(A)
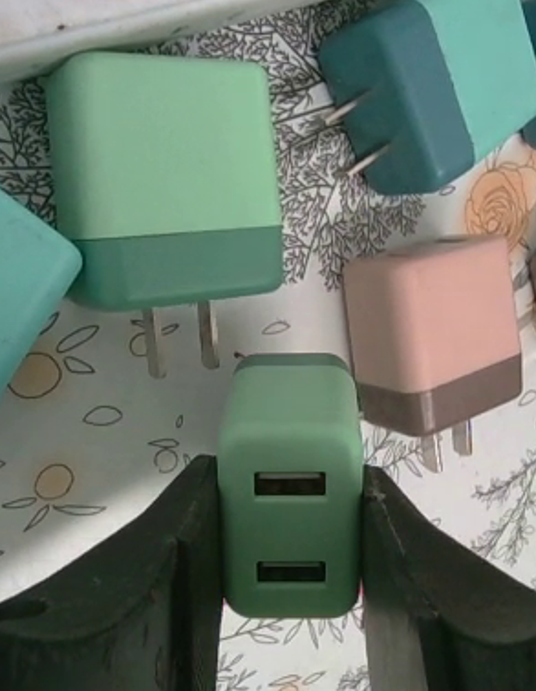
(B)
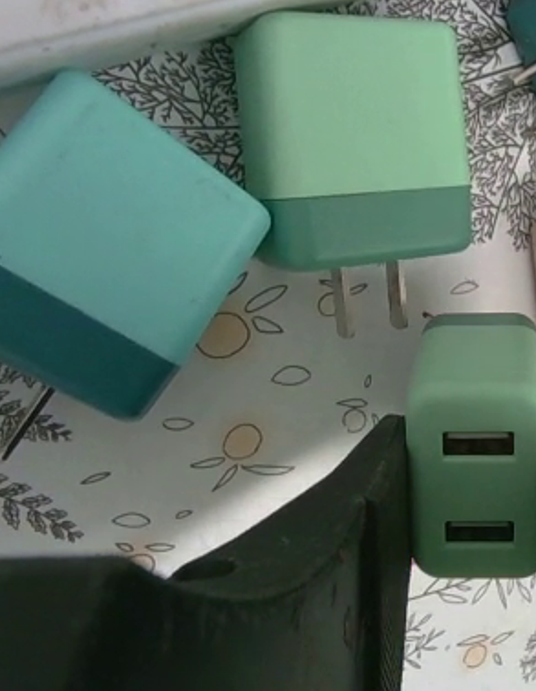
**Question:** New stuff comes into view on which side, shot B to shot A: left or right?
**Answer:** right

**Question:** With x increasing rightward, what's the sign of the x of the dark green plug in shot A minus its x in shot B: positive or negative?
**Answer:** negative

